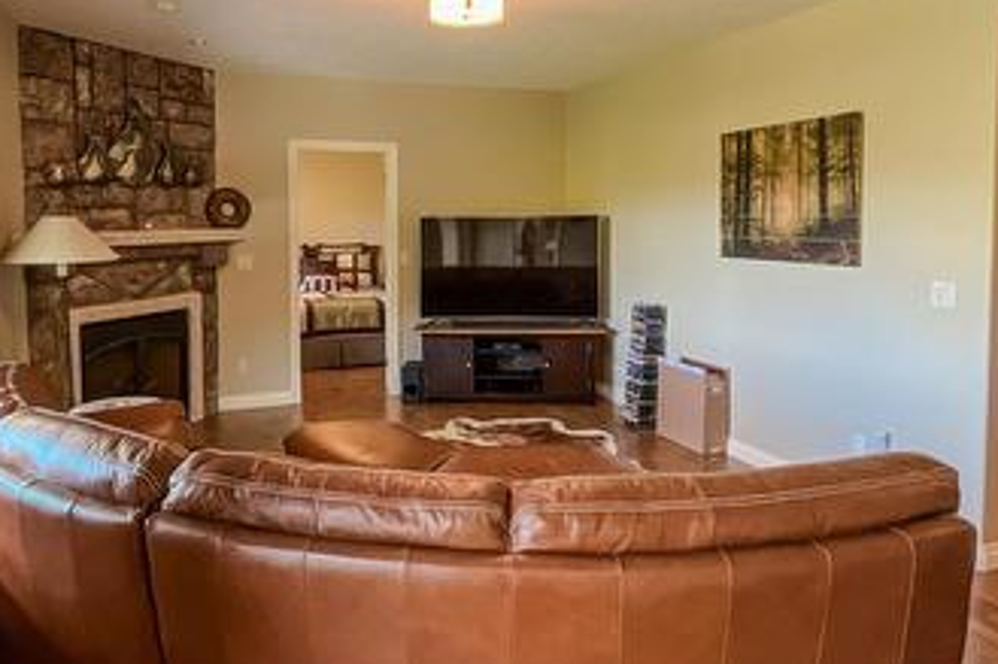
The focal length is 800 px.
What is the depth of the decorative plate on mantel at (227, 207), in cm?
589.5
